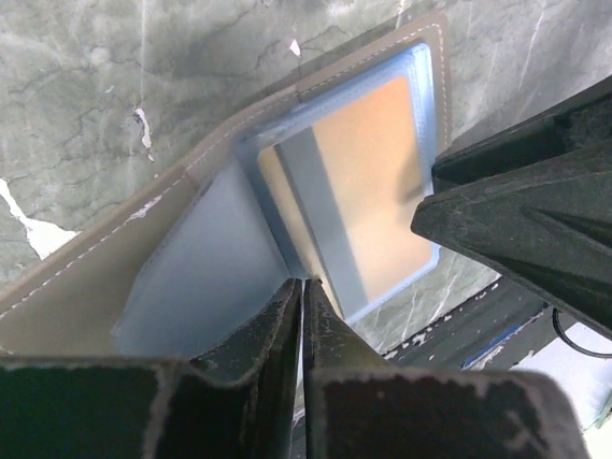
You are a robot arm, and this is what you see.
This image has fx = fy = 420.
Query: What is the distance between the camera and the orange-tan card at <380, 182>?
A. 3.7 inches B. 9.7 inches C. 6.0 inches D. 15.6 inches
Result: C
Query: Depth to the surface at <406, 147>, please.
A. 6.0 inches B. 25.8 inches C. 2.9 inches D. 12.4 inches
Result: A
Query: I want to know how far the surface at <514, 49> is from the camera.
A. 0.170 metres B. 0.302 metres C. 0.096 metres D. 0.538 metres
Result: A
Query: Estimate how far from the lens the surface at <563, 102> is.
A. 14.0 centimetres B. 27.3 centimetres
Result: A
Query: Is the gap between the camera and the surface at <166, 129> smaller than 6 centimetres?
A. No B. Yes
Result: A
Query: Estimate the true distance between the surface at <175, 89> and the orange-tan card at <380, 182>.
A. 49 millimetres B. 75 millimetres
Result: B
